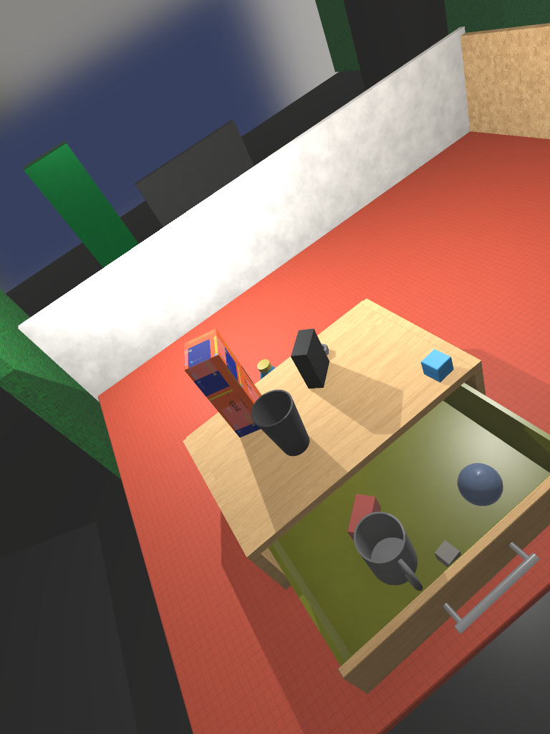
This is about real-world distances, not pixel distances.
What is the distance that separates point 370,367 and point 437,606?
15.67 inches

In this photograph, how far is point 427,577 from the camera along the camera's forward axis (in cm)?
67.4

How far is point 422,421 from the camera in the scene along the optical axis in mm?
856

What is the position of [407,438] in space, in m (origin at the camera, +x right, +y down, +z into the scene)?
(0.257, 0.138, 0.845)

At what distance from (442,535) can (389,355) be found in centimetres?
31.9

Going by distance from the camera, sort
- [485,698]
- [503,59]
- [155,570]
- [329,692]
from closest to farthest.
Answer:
[329,692], [155,570], [485,698], [503,59]

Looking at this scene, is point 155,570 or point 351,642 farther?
point 155,570

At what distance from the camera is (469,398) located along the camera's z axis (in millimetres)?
767

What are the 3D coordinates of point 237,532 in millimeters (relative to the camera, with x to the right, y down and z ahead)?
(-60, 265, 699)

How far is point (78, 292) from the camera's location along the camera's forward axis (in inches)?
48.64

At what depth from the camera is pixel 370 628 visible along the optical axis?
0.659 meters

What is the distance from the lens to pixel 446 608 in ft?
1.918

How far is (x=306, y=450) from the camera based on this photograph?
2.466ft

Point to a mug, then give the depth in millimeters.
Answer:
(384, 545), 727 millimeters

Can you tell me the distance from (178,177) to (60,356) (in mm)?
2484

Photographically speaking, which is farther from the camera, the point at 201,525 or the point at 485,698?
the point at 485,698

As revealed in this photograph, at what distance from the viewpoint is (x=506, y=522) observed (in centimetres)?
57.2

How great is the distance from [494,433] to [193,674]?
662 mm
